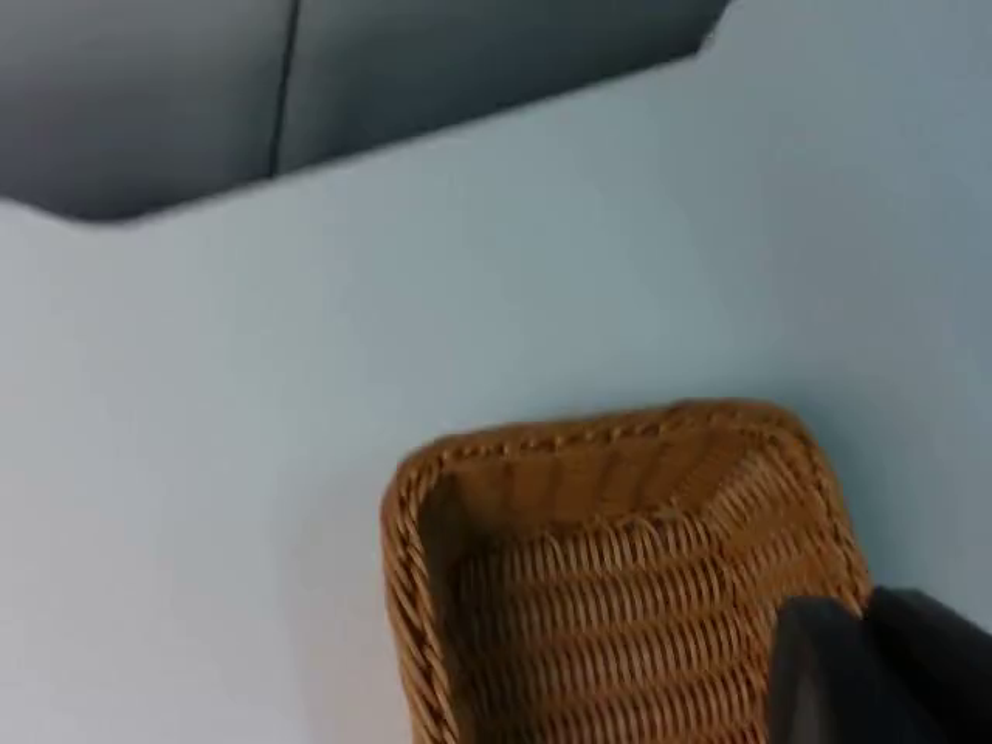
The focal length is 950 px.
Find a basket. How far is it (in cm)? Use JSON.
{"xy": [414, 619], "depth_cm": 34.3}
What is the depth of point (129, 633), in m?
0.36
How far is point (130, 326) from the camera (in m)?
0.39
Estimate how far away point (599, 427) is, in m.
0.37
